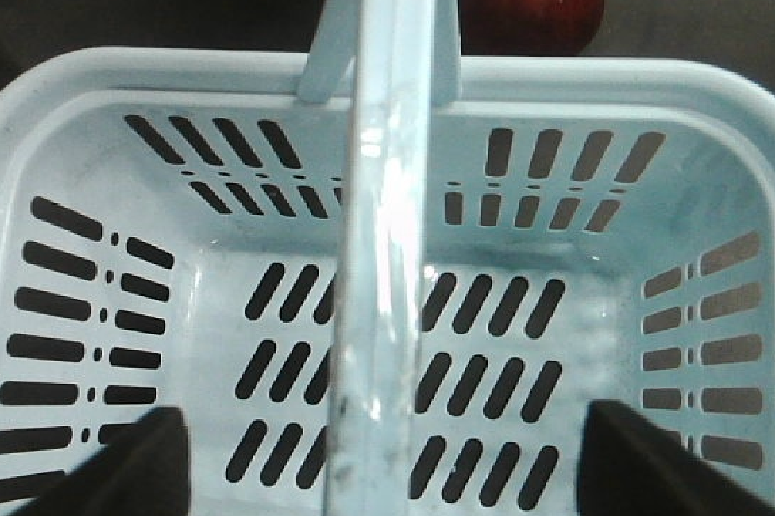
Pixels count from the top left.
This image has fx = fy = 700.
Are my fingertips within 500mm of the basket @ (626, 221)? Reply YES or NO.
YES
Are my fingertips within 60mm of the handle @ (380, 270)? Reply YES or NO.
YES
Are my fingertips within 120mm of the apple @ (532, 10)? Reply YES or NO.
NO
